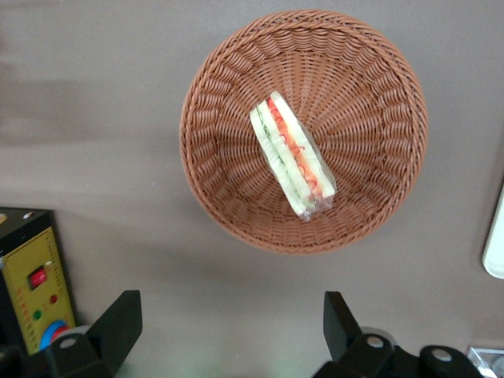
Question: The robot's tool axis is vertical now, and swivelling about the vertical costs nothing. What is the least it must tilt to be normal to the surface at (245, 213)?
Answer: approx. 60 deg

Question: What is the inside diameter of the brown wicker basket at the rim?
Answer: approx. 272 mm

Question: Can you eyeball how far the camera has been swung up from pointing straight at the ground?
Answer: approx. 21 deg

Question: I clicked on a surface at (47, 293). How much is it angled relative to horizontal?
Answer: approx. 90 deg

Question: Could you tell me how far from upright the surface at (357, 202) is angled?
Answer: approx. 35 deg

